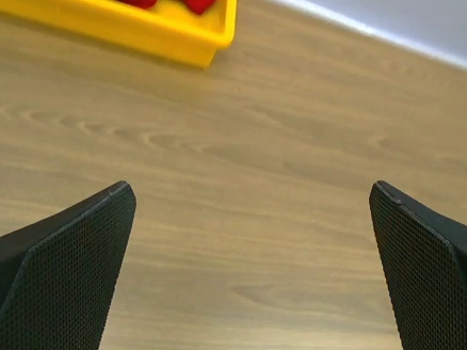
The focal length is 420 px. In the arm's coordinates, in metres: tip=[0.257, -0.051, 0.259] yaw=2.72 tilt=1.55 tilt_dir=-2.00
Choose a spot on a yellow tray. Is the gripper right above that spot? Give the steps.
Yellow tray: at (165, 30)
Going straight down, the gripper lands at: (141, 344)
Gap right in the image ≈ -0.041 m, ignoring height (the point only appears right of the landing spot because of the viewpoint)
Gap up in the image ≈ 0.298 m
Image right, in the arm's axes = (cos(yaw), sin(yaw)) = (cos(2.72), sin(2.72)) = (-0.912, 0.409)
Image up, in the arm's axes = (-sin(yaw), cos(yaw)) = (-0.409, -0.912)
Move = gap right * image right + gap up * image up = -0.041 * (-0.912, 0.409) + 0.298 * (-0.409, -0.912) = (-0.084, -0.289) m
Goal = tip + move = (0.257, -0.051) + (-0.084, -0.289) = (0.173, -0.340) m
Length of the move = sqrt((-0.084)^2 + (-0.289)^2) = 0.301 m
Lined up (within 0.02 m)? 0.301 >= 0.02, so no
